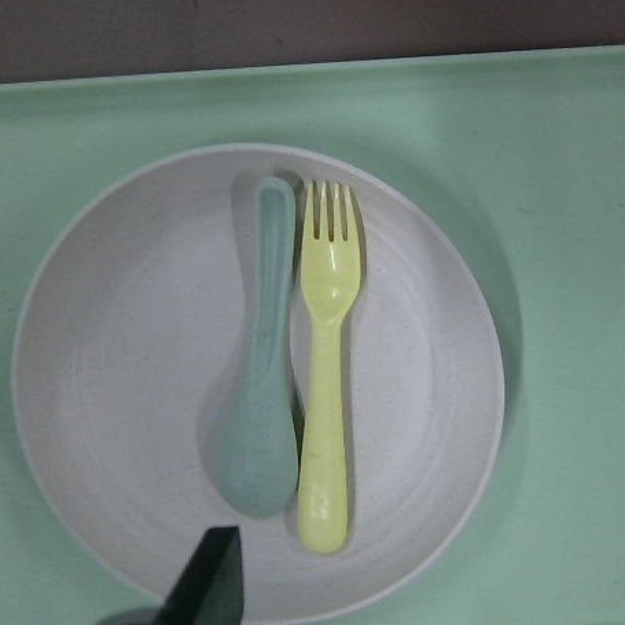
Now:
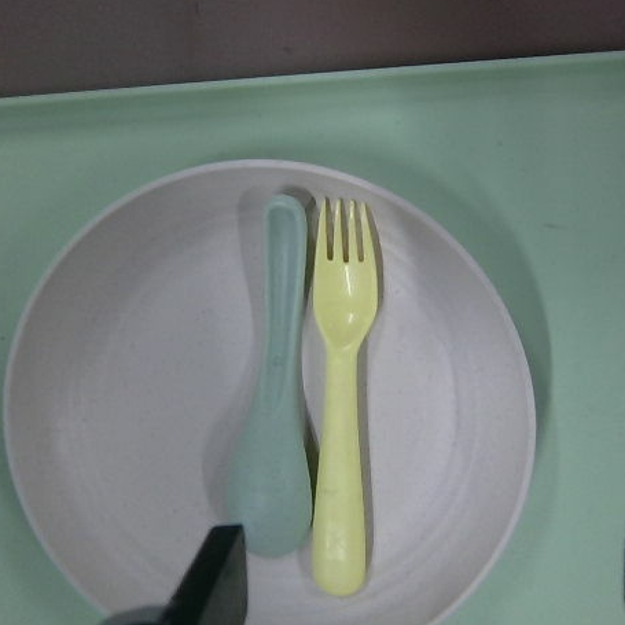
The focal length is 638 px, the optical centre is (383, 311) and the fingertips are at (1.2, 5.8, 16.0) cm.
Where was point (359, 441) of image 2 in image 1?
[342, 408]
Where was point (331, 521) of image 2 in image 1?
[315, 482]
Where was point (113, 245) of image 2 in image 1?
[114, 222]
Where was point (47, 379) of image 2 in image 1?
[52, 347]
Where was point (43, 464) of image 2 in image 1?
[47, 426]
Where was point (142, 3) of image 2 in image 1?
out of view
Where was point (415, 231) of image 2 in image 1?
[396, 213]
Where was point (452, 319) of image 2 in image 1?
[429, 296]
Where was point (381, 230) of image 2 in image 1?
[364, 211]
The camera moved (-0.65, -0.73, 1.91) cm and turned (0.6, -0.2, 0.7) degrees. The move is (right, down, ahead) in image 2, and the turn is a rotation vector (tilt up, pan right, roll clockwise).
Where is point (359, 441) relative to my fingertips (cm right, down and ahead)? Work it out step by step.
In image 1: (342, 408)
Lens distortion: small
With the camera's turn undone = (342, 408) rotated by (-0.6, 0.2, -0.7) degrees = (345, 415)
Disparity in y = 415 - 441 = -26 px
Pixels from centre = 415 - 311 = 104 px
Depth = (focal length · move down - pixels from centre · move ahead) / disparity = (638 · (-0.73) - 104 · 1.91) / (-26) = (-465.74 - 198.64) / (-26) = -664.38 / (-26) = 25.6 cm
Right of the camera = (x - centre x) · depth / focal length = (359 - 383) · 25.6 / 638 = -1.0 cm
Down from the camera = (y - centre y) · depth / focal length = (441 - 311) · 25.6 / 638 = 5.2 cm
From the fingertips = (right, down, depth) - fingertips = (-1.0, 5.2, 25.6) - (1.2, 5.8, 16.0) = (-2.2, -0.6, 9.6) cm
If I closed now, would that point be between the fingertips? no
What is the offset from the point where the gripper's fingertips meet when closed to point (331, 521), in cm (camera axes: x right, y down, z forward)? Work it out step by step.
In image 1: (315, 482)
Lens distortion: small
With the camera's turn undone = (315, 482) rotated by (-0.6, 0.2, -0.7) degrees = (319, 490)
Disparity in y = 490 - 521 = -31 px
Pixels from centre = 490 - 311 = 179 px
Depth = (focal length · move down - pixels from centre · move ahead) / disparity = (638 · (-0.73) - 179 · 1.91) / (-31) = (-465.74 - 341.89) / (-31) = -807.63 / (-31) = 26.1 cm
Right of the camera = (x - centre x) · depth / focal length = (331 - 383) · 26.1 / 638 = -2.1 cm
Down from the camera = (y - centre y) · depth / focal length = (521 - 311) · 26.1 / 638 = 8.6 cm
From the fingertips = (right, down, depth) - fingertips = (-2.1, 8.6, 26.1) - (1.2, 5.8, 16.0) = (-3.3, 2.8, 10.1) cm
If I closed now, would that point be between the fingertips? no
